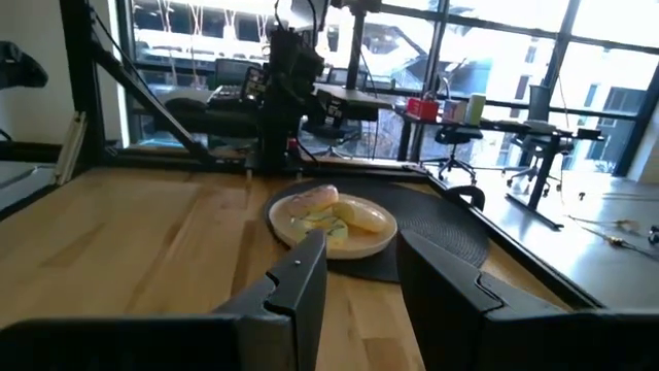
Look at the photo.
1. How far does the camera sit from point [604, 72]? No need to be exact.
approximately 12 feet
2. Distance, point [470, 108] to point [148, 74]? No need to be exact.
approximately 10 feet
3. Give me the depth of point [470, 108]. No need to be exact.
approximately 8 feet
